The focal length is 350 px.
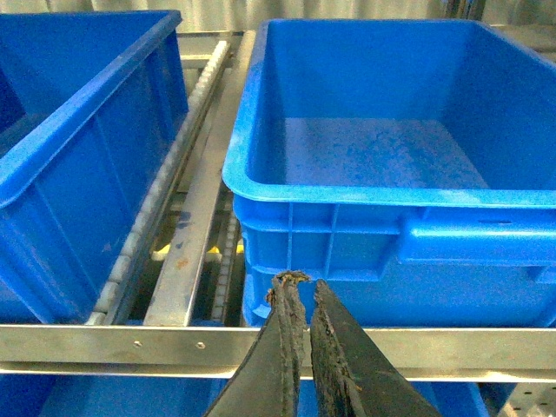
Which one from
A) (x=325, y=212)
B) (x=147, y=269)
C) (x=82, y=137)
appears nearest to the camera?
(x=325, y=212)

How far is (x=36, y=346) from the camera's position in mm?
323

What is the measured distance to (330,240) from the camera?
8.81 inches

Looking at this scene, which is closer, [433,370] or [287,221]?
[287,221]

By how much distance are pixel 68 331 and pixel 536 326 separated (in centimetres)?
41.5

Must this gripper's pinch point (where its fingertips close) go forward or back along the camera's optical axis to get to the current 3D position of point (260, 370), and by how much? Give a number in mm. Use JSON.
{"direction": "back", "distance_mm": 35}

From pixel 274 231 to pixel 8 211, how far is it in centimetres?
17.7

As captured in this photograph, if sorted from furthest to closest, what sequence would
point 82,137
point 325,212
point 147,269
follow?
point 147,269 > point 82,137 > point 325,212

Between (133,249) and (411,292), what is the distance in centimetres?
30.8

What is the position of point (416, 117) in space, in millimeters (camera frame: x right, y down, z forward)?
(250, -171, 622)

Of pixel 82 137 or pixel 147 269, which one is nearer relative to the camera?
pixel 82 137

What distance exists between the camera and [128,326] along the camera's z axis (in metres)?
0.31

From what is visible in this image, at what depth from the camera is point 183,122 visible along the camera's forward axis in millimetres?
629

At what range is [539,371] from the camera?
1.070 feet

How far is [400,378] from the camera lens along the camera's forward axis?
64mm

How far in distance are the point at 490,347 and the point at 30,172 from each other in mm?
395

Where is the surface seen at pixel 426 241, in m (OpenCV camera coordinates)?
(0.089, 0.017, 0.207)

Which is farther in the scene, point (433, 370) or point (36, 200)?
point (433, 370)

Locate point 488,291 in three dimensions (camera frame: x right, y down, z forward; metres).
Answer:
(0.163, 0.061, 0.265)

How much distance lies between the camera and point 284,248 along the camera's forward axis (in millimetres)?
243

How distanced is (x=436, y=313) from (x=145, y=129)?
409 mm

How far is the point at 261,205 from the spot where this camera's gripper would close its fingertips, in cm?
12.2

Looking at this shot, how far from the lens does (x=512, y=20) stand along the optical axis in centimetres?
101.4

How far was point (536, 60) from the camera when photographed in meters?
0.39

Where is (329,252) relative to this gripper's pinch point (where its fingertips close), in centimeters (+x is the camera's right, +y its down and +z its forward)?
(2.7, 0.4, 13.3)

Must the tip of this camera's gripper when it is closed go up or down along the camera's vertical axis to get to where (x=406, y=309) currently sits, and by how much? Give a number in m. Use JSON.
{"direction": "down", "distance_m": 0.058}

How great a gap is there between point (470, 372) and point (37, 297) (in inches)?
15.67
